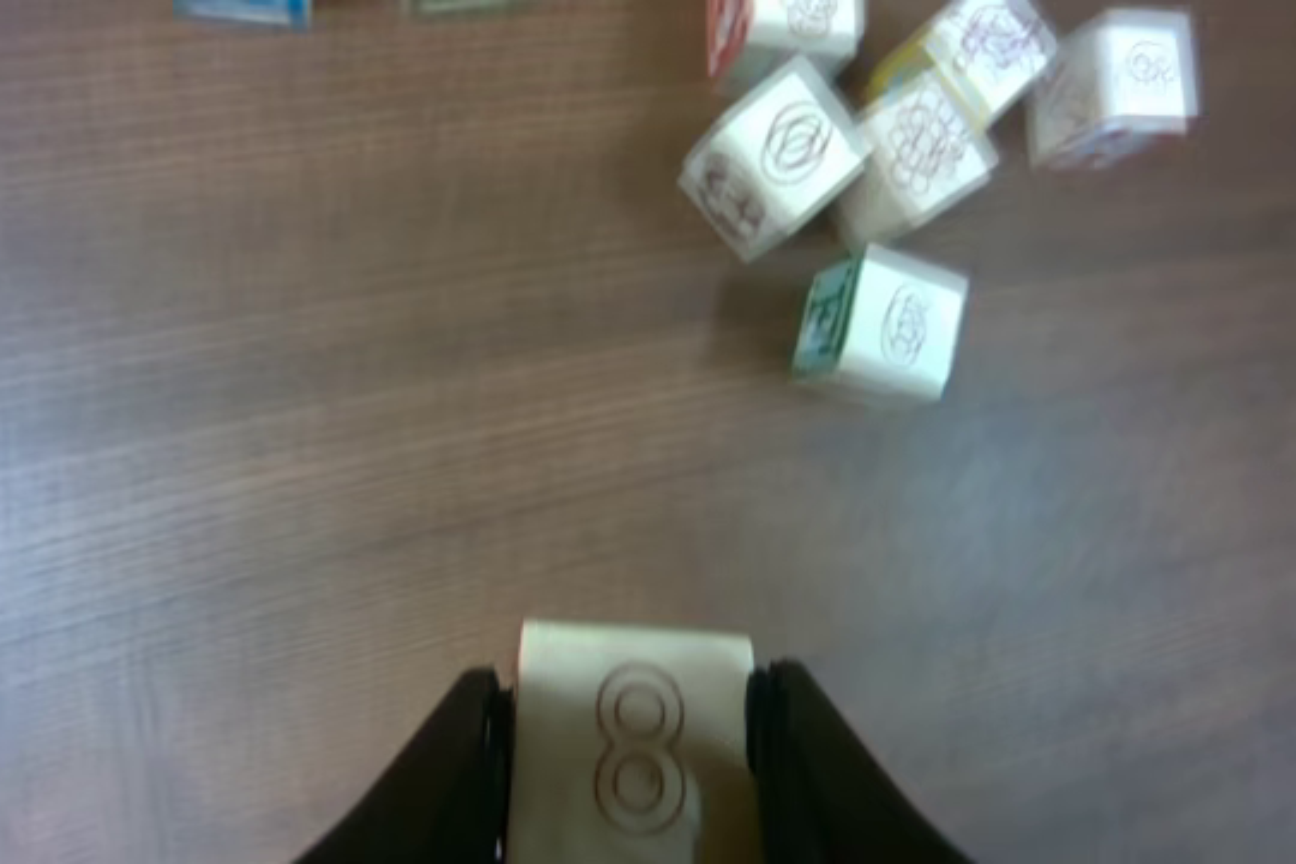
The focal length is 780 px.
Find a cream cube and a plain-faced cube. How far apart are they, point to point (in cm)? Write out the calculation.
Cream cube: pixel (742, 61), depth ~ 19.8 cm
Plain-faced cube: pixel (781, 154), depth ~ 18.7 cm
Offset across the image ~ 2.9 cm
Depth offset = 19.8 - 18.7 = 1.1 cm
Straight-line distance = sqrt(offset across the image**2 + depth offset**2) = sqrt(2.9**2 + 1.1**2) = 3.1 cm
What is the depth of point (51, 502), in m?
0.170
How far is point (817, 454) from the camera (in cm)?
21.8
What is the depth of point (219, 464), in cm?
18.0
